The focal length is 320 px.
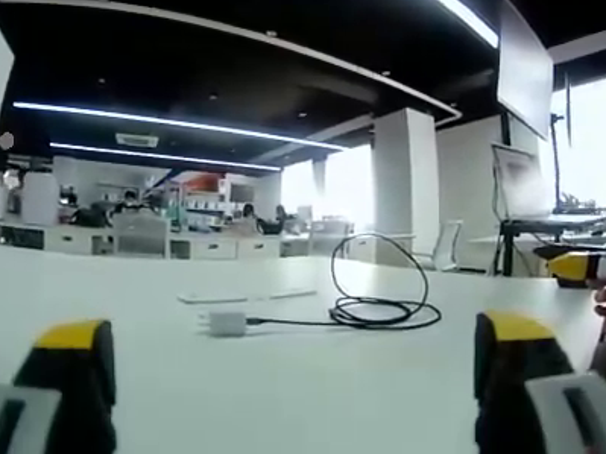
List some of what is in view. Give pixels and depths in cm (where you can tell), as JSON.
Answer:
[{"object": "white table", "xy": [295, 416], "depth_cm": 24.3}, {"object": "stand", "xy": [524, 67], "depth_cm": 77.8}, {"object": "black cable", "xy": [380, 308]}, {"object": "thin pale strip", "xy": [251, 296], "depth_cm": 66.7}, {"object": "small white charger adapter", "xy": [227, 322], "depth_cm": 42.5}]

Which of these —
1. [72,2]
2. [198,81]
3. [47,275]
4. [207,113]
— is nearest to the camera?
[47,275]

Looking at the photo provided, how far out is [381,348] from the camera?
398 millimetres

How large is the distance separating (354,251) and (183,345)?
385.4 cm

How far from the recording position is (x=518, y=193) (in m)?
0.88

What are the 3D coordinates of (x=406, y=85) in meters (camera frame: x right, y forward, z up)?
(1.586, 4.285, 2.069)

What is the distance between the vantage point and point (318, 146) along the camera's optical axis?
674.2 cm

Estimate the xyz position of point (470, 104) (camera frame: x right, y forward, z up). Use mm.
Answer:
(3196, 5101, 2187)

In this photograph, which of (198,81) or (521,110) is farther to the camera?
(198,81)

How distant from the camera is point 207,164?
262.33 inches

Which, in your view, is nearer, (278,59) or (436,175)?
(278,59)

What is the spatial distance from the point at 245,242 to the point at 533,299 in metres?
2.50

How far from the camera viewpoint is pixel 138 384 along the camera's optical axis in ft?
0.85

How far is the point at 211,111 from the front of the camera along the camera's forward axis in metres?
5.21

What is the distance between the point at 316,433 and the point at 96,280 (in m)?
0.66

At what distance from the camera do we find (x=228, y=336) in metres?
0.43

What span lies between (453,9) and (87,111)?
5.74 m

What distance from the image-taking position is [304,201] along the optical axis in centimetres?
697.0
